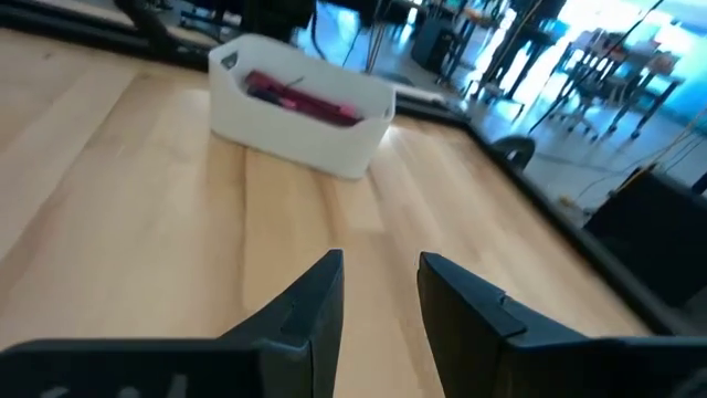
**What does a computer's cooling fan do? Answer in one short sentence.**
It moves air through the computer to keep its parts from overheating.

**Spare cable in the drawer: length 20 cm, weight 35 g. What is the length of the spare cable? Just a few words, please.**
20 cm

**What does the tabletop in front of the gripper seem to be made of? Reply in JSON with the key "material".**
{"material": "wood"}

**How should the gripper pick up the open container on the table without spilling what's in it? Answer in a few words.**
Grip one wall, lift it level

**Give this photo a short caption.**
Gripper facing a white bin on a table

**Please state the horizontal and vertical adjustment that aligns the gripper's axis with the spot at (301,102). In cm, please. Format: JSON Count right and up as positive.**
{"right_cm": -7.5, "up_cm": 1.4}

